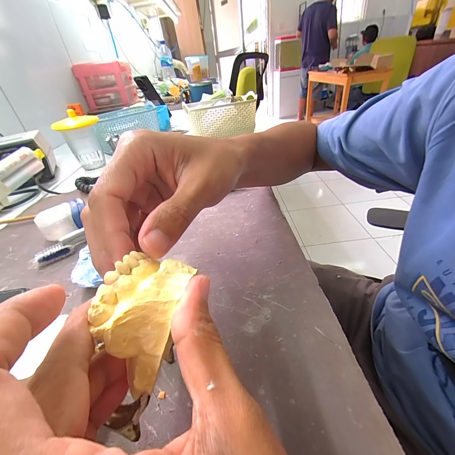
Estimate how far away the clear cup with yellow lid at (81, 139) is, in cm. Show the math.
Opposite edges: (66, 110), (105, 159)
Physical span ≈ 13.5 cm
Span in pixels = √((105 - 66)² + (159 - 110)²) = 63 px
Focal length ≈ 230 px
Distance from the camera = focal length × physical span / span in pixels = 230 × 13.5 / 63 = 49.3 cm
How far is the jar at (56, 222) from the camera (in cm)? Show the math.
Opposite edges: (38, 228), (85, 204)
Physical span ≈ 6.6 cm
Span in pixels = √((85 - 38)² + (228 - 204)²) = 53 px
Distance from the camera = focal length × physical span / span in pixels = 230 × 6.6 / 53 = 28.6 cm
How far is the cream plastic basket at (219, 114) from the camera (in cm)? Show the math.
Opposite edges: (186, 123), (256, 112)
Physical span ≈ 17.6 cm
Span in pixels = √((256 - 186)² + (123 - 112)²) = 71 px
Distance from the camera = focal length × physical span / span in pixels = 230 × 17.6 / 71 = 57.0 cm
